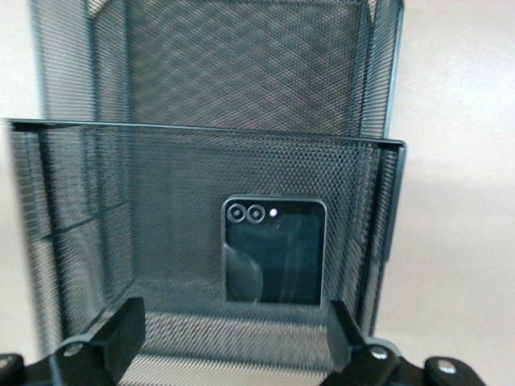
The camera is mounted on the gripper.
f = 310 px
**Along the gripper's axis, how far is the phone at (272, 235) ahead of the jaws?**
Estimated 0.053 meters.

**Figure out if the end effector must move up or down in its own image frame to point at the phone at (272, 235).**
That's a move up.

**For alignment with the phone at (272, 235), would you move the gripper left or right?**
My answer: right.

